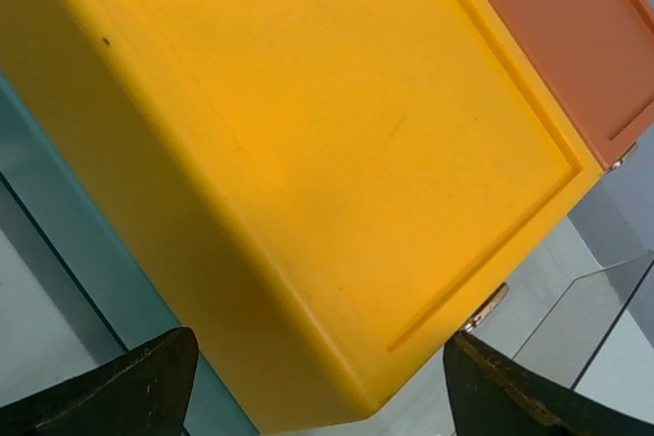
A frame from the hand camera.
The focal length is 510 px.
the orange drawer located at (584, 39) left/right of gripper: Right
fingertip-to-yellow drawer located at (292, 156) lateral offset: Left 0.7 cm
gripper advance needed to reach the orange drawer located at (584, 39): 17.6 cm
the yellow drawer located at (292, 156) approach depth from the jaw tips: 3.4 cm
